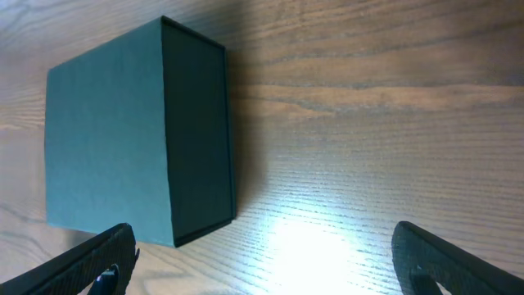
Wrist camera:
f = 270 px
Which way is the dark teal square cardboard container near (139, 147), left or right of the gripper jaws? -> left
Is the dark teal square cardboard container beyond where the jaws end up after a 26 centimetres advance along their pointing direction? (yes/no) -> no
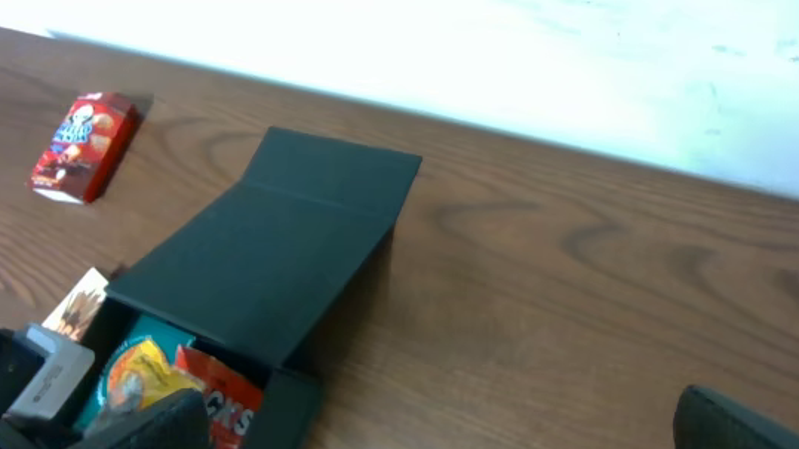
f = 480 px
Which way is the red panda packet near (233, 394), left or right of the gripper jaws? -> left
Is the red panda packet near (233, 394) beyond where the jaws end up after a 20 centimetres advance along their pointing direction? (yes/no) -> yes
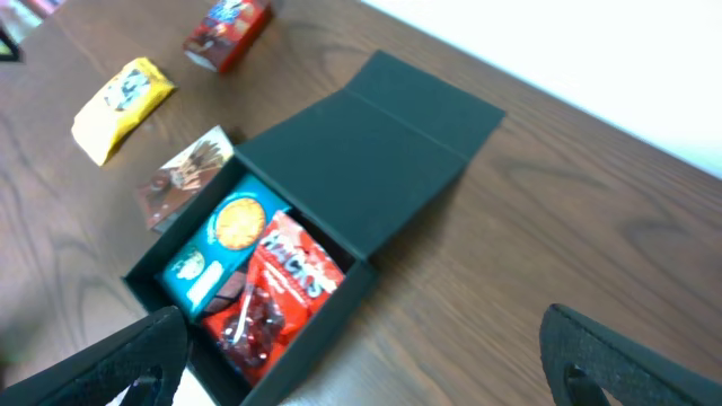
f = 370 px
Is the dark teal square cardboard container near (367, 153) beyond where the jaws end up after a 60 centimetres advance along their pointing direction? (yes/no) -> no
